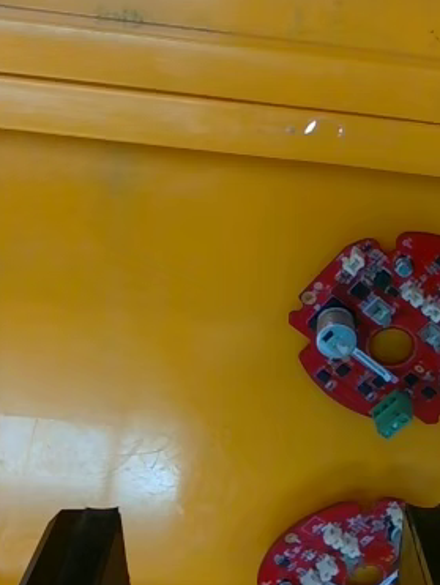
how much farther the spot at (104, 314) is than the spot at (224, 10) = 0.048 meters
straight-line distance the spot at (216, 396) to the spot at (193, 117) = 0.144 meters
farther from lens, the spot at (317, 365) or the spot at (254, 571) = the spot at (254, 571)
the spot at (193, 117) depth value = 0.178 meters
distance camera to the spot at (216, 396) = 0.285 meters
